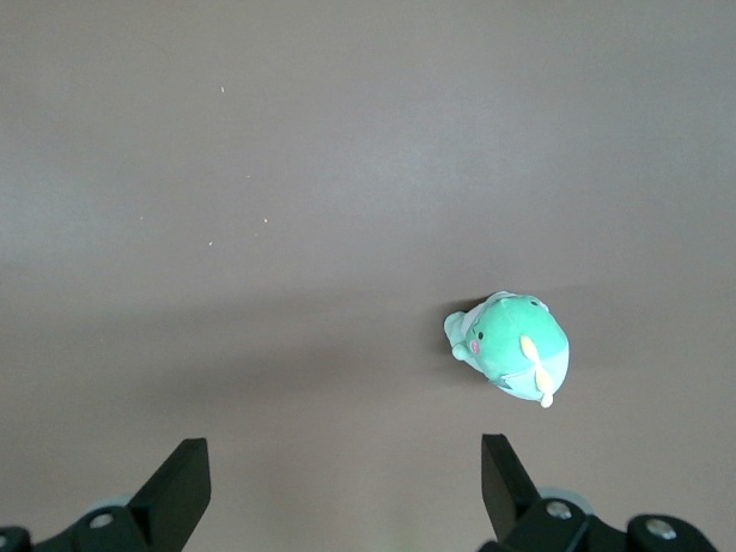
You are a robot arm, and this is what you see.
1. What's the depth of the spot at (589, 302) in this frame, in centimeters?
64 cm
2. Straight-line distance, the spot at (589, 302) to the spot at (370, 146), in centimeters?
37 cm
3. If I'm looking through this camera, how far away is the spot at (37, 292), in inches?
25 in
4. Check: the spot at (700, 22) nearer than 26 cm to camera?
nope
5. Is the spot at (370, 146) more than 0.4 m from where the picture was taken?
yep
